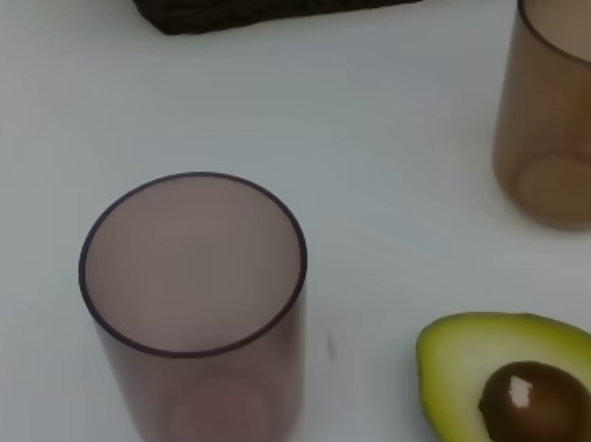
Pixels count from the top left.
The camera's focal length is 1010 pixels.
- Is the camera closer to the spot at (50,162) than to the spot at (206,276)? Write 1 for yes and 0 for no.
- 0
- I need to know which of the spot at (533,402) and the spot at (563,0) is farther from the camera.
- The spot at (563,0)
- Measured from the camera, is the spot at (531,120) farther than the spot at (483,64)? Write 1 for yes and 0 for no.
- 0
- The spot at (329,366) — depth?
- 0.406 m
